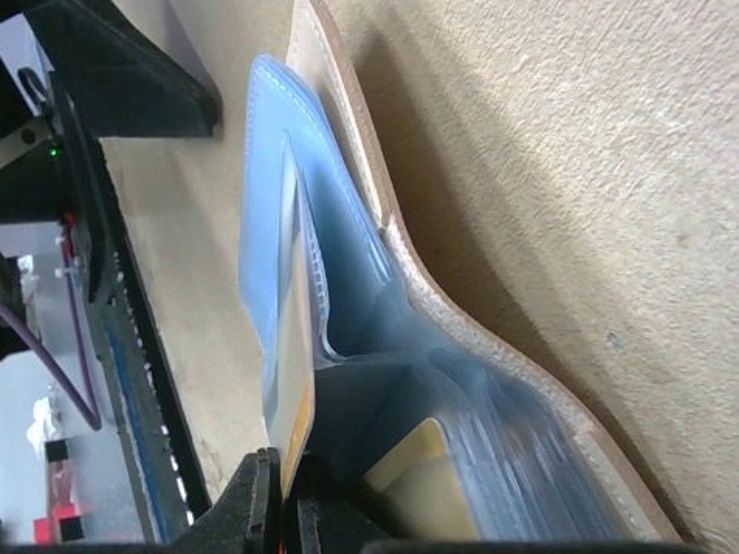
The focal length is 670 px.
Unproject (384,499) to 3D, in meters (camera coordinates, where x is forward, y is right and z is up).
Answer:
(0.124, 0.003, -0.041)

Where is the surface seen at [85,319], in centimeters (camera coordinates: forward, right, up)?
(54.5, -24.1, -3.6)

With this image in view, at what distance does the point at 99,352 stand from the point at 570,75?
45.1 centimetres

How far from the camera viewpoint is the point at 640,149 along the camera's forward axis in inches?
3.69

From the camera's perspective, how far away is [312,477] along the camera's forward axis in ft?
0.383

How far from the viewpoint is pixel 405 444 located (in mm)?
120

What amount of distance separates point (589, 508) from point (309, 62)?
3.66 inches

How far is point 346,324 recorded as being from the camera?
0.124 meters

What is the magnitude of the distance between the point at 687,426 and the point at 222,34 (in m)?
0.184

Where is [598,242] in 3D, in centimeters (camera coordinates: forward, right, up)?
(10.1, 3.2, 0.5)

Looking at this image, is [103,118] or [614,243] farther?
[103,118]

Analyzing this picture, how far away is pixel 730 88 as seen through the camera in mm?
83

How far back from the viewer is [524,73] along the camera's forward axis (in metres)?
0.109

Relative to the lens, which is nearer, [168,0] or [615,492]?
[615,492]

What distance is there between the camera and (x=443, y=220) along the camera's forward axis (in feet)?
0.427

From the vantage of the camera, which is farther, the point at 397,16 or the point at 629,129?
the point at 397,16

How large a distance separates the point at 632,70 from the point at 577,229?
0.075 ft

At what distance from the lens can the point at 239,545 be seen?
82 mm

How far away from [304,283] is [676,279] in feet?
0.192

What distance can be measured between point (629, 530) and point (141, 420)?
35.5 cm

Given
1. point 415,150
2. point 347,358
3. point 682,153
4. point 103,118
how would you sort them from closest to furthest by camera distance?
point 682,153 < point 347,358 < point 415,150 < point 103,118

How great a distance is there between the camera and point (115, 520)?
520mm

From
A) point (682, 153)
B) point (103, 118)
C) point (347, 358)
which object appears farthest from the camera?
point (103, 118)
